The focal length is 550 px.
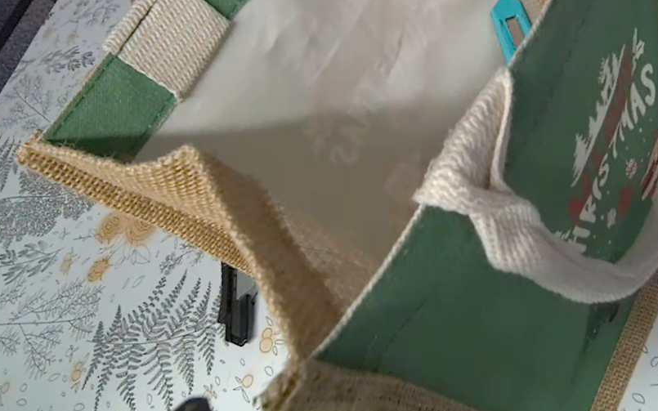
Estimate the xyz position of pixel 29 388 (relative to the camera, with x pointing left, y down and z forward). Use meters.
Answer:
(0.228, 0.130, 0.557)

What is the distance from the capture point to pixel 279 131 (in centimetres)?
29.1

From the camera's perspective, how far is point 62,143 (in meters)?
0.237

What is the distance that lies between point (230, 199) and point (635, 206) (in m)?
0.180

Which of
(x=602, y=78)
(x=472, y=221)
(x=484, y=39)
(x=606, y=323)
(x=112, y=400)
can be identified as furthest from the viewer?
(x=112, y=400)

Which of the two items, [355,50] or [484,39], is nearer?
[355,50]

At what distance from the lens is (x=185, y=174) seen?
7.29 inches

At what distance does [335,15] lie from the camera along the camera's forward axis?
0.948ft

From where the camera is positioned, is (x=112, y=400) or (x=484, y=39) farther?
(x=112, y=400)

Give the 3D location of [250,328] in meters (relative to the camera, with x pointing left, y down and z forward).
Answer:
(0.050, 0.081, 0.454)

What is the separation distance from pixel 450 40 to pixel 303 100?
0.115 meters

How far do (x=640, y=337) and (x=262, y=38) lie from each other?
0.255m

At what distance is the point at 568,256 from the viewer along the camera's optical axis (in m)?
0.159

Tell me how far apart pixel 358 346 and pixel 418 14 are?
0.781ft

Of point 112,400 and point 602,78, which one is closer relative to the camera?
point 602,78

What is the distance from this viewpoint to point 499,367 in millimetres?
198

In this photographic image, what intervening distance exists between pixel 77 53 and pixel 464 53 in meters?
0.560

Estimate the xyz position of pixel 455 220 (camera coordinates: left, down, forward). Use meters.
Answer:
(-0.032, 0.003, 0.135)

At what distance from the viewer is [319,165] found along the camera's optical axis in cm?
31.6

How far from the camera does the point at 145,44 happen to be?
9.54 inches

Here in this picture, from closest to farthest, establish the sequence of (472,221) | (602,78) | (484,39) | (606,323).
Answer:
1. (472,221)
2. (602,78)
3. (606,323)
4. (484,39)

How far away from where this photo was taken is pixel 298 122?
297mm

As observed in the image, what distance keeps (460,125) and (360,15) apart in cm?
19.1
